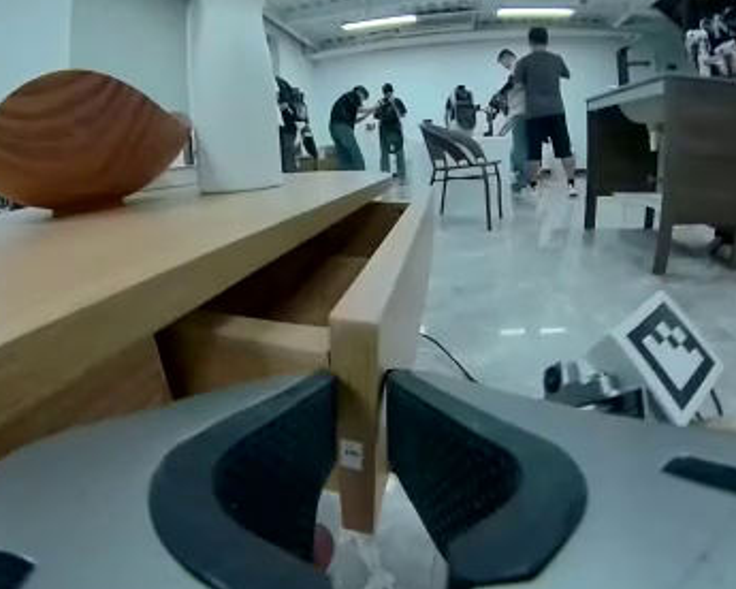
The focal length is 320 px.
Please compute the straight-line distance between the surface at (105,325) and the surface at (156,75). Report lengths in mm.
3677 millimetres
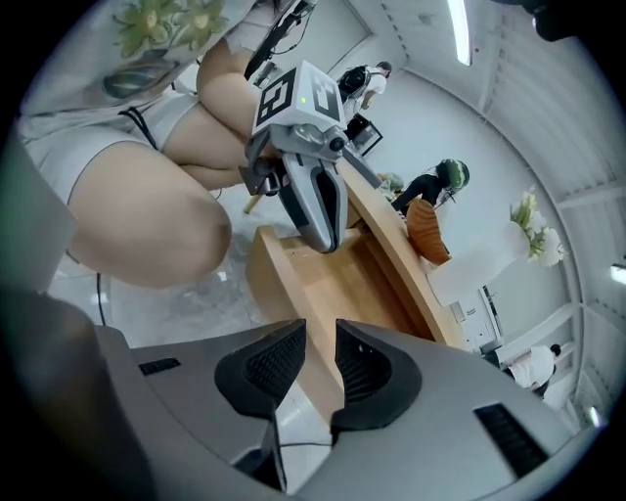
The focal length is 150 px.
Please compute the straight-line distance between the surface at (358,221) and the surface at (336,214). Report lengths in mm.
144 millimetres
